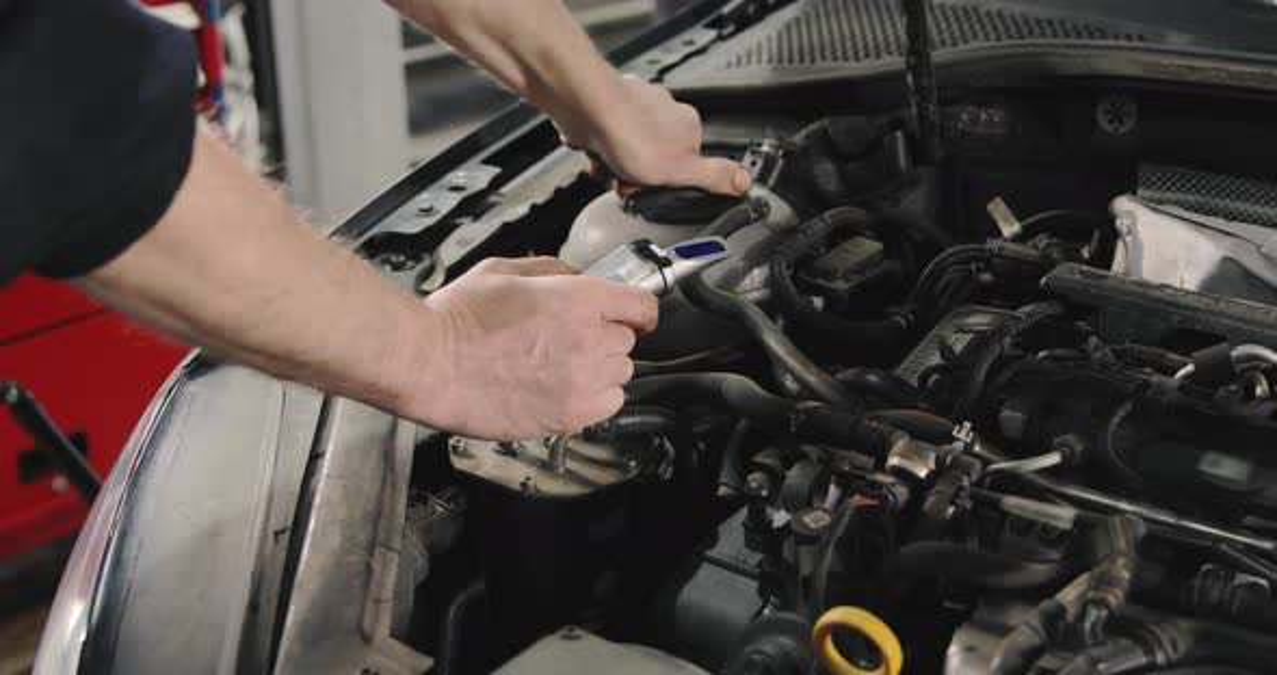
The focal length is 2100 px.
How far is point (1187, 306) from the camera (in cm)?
127.8
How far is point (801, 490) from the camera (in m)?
1.28
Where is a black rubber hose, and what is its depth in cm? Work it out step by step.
Position in the image: (765, 407)
Edges: (630, 381), (892, 438)
Size in pixels = √((892 - 630)² + (438 - 381)²) = 268 px
True size ≈ 17.0 cm
Distance from the camera = focal length · true size / size in pixels = 2100 · 17.0 / 268 = 133.2 cm
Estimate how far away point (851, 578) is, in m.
1.22
